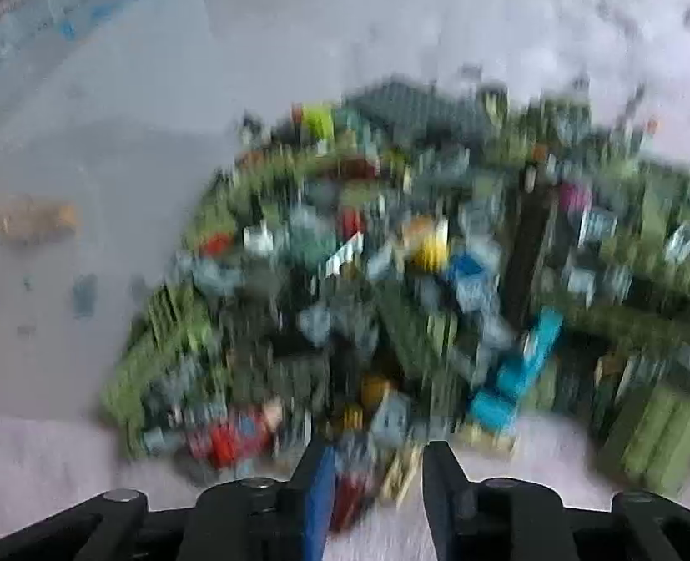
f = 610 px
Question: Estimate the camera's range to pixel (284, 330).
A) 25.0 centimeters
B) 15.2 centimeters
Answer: A)

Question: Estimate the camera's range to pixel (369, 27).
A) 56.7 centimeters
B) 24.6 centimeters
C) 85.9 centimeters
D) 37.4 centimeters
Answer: A)

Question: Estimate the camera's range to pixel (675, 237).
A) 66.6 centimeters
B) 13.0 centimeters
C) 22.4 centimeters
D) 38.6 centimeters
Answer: C)

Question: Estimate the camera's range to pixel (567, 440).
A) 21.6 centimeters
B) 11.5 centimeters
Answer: A)

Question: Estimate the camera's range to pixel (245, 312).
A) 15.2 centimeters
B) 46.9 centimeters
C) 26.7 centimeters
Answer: C)

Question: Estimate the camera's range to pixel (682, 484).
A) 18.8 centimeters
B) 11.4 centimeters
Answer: A)

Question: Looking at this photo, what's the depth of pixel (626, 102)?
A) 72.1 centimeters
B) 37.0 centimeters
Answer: B)

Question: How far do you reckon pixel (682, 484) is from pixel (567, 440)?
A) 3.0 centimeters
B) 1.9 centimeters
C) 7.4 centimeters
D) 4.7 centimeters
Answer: D)

